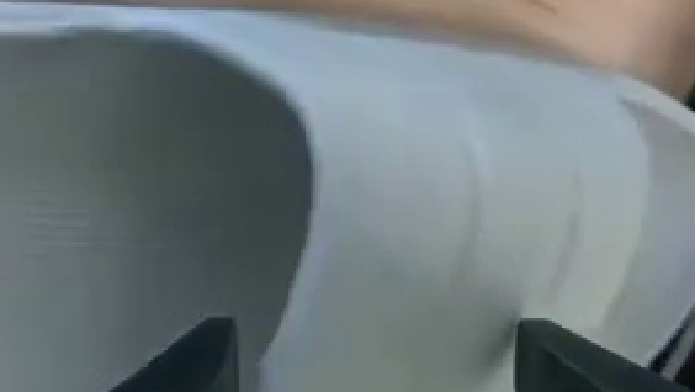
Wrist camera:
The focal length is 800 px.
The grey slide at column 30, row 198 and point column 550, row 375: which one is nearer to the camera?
point column 550, row 375
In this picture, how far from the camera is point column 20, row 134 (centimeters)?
11.7 centimeters
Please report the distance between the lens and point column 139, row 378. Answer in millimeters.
86 millimeters
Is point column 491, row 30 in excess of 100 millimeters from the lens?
yes
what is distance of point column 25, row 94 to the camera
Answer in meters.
0.115 meters
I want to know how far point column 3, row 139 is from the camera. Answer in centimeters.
11.6 centimeters
